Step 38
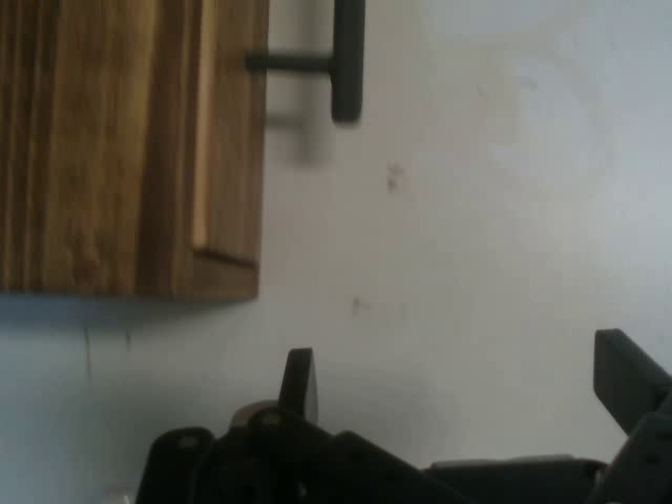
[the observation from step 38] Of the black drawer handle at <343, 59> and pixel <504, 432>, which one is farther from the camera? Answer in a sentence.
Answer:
As for pixel <504, 432> and the black drawer handle at <343, 59>, the farther away is pixel <504, 432>.
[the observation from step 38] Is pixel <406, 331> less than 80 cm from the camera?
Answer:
yes
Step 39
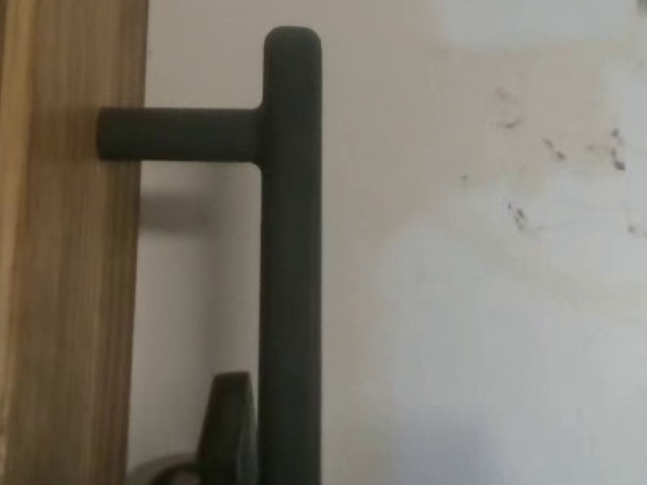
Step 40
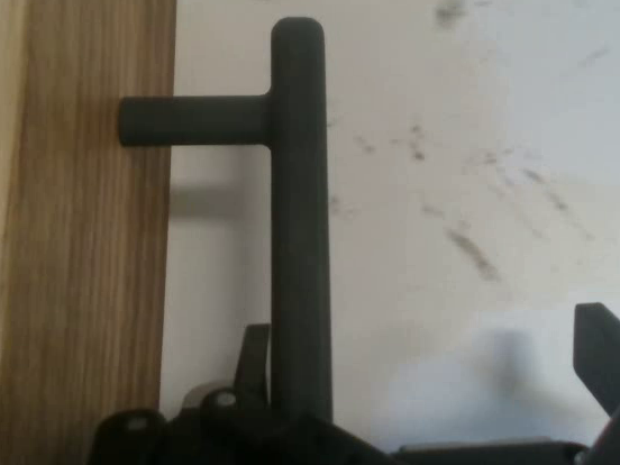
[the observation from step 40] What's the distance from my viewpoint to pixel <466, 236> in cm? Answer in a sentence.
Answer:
Pixel <466, 236> appears at a camera distance of 23.4 cm.
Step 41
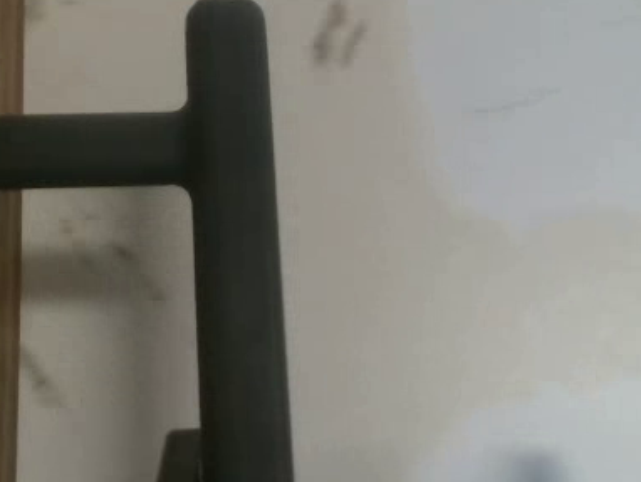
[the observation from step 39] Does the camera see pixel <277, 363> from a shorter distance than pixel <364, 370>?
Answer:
yes
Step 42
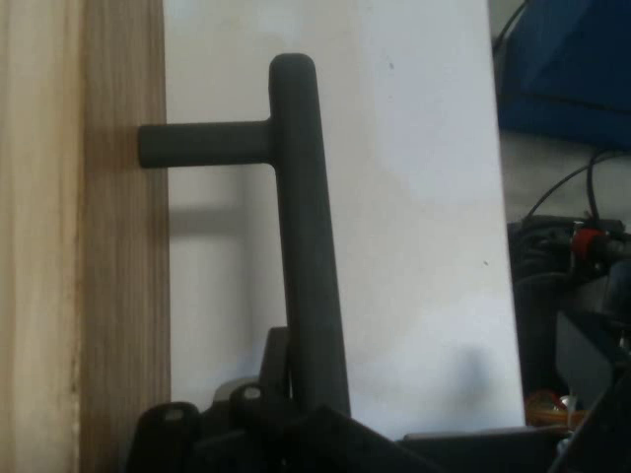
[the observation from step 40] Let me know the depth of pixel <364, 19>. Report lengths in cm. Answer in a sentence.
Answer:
The image puts pixel <364, 19> at a depth of 25.6 cm.
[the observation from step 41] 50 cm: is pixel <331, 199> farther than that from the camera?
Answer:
no
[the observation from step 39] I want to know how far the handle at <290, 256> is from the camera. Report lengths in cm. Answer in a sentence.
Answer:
Measured from the camera, the handle at <290, 256> is 23.0 cm away.
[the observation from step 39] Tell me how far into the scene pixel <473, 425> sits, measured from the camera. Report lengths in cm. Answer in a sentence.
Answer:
Pixel <473, 425> appears at a camera distance of 28.9 cm.
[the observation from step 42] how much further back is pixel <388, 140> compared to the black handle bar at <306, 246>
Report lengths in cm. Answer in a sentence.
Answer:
The depth offset of pixel <388, 140> relative to the black handle bar at <306, 246> is 11.7 cm.
